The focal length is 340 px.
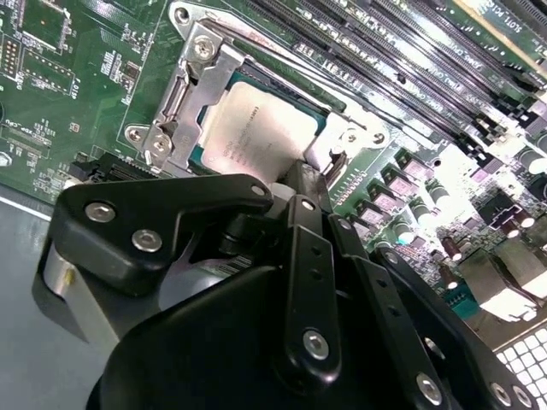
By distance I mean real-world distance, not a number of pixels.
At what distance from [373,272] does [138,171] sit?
0.121 m

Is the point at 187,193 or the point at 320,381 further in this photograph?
the point at 187,193

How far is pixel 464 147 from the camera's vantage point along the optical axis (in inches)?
5.72

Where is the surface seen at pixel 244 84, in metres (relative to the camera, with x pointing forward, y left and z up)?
(0.133, 0.011, 0.046)

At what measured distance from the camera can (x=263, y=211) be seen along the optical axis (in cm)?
11.5

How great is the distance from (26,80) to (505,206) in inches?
8.84

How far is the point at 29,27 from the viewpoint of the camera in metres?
0.131

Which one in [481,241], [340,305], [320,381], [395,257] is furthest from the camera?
[481,241]

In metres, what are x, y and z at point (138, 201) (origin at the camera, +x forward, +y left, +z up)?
(0.085, 0.034, 0.000)

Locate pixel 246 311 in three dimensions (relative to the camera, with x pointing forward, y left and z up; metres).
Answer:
(0.075, 0.006, -0.024)

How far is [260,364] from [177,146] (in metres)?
0.110

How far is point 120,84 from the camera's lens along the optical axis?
0.466 feet

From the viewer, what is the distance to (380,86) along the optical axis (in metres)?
0.138

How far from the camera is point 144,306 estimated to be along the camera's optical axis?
7.3cm

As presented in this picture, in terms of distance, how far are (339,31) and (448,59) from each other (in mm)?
44

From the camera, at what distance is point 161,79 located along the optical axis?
14.0 centimetres

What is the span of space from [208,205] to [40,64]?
105mm

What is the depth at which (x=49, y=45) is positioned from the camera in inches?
5.29

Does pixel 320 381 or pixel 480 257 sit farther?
pixel 480 257

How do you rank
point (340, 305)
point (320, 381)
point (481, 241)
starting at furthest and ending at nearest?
point (481, 241), point (340, 305), point (320, 381)

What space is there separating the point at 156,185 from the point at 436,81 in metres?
0.115

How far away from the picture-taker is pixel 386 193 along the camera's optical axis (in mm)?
162

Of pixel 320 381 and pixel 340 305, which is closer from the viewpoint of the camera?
pixel 320 381
